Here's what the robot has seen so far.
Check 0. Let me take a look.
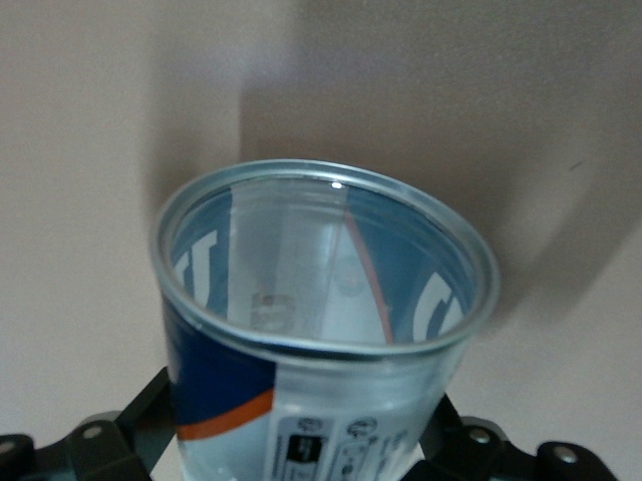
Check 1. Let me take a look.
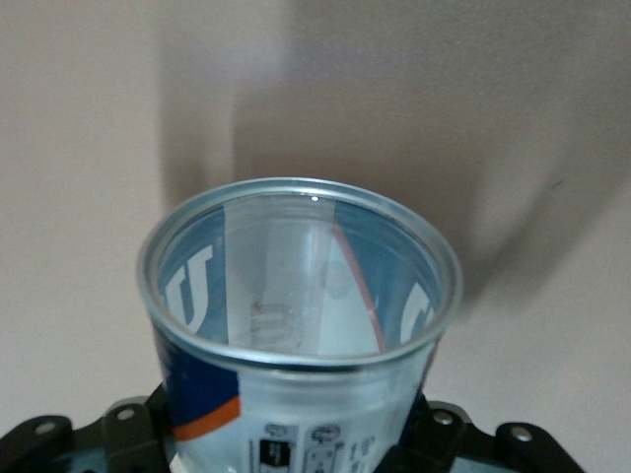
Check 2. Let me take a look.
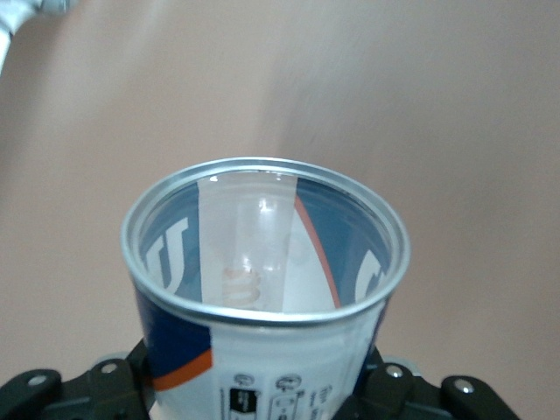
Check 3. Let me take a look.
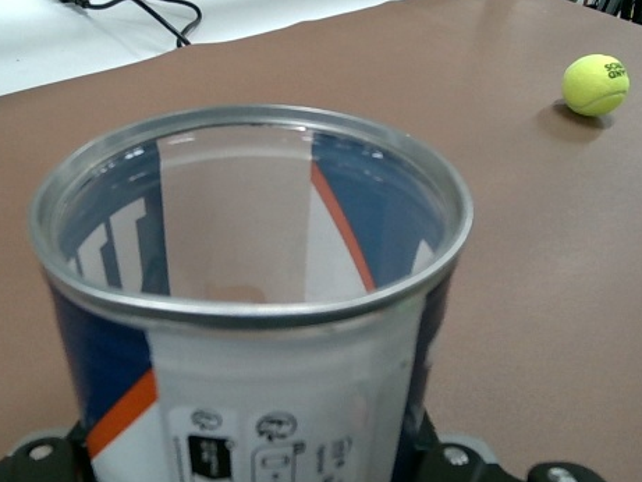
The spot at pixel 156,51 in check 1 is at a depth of 11.4 cm.
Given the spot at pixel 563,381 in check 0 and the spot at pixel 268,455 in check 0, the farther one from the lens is the spot at pixel 563,381 in check 0.
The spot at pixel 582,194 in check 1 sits 11.6 cm from the camera.
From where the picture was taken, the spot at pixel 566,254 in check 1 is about 12.7 cm away.
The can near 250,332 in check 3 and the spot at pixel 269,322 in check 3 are 0.3 cm apart.
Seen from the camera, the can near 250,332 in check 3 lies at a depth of 7.9 cm.
